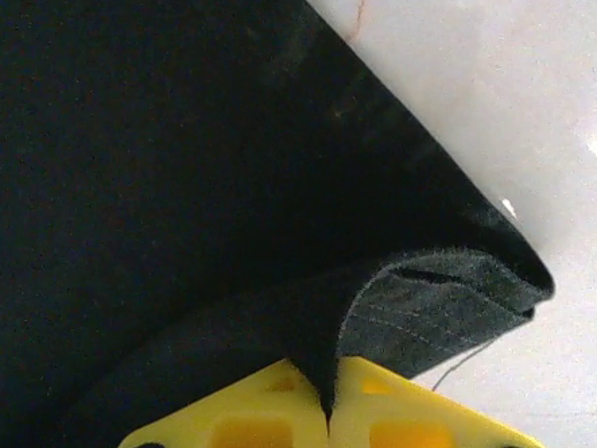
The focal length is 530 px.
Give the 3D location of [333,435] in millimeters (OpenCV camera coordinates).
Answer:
(4, 26, 67)

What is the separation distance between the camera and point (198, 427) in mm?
69

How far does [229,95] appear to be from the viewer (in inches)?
5.26

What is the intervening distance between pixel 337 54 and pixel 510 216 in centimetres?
6.4

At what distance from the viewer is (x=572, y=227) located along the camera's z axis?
0.460 ft

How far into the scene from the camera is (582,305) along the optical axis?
0.152 meters

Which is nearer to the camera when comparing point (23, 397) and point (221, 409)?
point (221, 409)

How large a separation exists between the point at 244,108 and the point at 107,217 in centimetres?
5.2

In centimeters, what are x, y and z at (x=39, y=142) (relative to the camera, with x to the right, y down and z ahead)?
(-6.9, -2.2, 14.4)

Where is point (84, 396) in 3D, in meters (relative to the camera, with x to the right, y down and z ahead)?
(-0.070, 0.056, 0.179)

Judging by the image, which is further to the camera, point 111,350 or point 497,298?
point 111,350

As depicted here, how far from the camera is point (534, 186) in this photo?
13.6 centimetres

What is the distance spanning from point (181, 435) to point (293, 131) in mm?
86

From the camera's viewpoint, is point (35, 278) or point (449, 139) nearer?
point (449, 139)

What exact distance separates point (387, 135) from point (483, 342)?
0.235ft

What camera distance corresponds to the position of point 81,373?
0.176 m

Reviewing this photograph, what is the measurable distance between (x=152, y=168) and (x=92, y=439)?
0.322 feet

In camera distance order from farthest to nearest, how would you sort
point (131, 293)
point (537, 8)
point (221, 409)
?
point (131, 293) → point (537, 8) → point (221, 409)

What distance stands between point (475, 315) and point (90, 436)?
131 mm

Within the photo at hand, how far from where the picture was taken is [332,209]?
5.72 inches

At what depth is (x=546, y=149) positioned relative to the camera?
0.130 m

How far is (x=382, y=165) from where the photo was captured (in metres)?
0.137

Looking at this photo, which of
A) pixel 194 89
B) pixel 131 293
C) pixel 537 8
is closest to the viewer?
pixel 537 8
